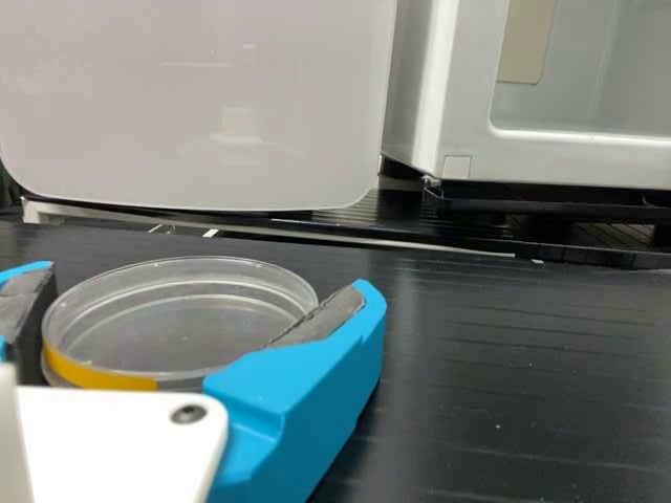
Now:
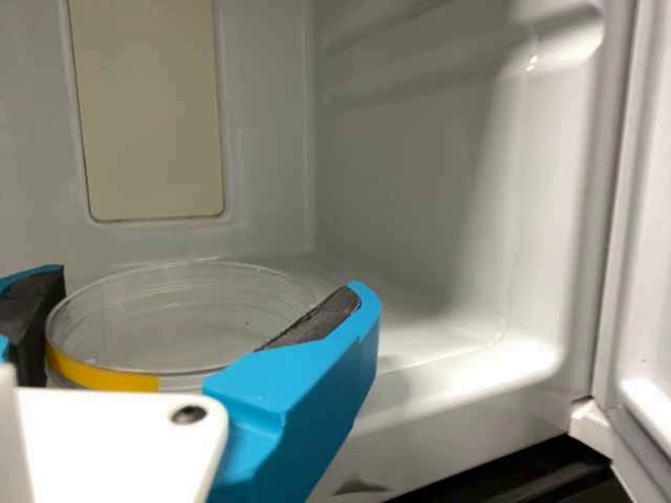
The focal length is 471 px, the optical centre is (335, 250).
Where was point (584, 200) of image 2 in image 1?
out of view
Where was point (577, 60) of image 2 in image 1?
out of view
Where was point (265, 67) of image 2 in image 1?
out of view
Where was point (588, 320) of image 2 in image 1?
out of view
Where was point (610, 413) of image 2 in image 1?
out of view
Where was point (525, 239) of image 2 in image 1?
out of view
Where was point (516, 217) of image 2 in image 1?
out of view
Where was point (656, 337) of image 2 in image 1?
out of view
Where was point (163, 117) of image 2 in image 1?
out of view
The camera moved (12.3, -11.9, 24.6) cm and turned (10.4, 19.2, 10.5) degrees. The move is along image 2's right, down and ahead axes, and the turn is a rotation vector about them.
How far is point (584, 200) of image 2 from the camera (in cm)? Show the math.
Same point in image 1: out of view, so can't triangulate
Depth by eye ≈ 19.8 cm
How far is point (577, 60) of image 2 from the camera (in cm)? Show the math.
Same point in image 1: out of view, so can't triangulate
Depth by eye ≈ 19.4 cm
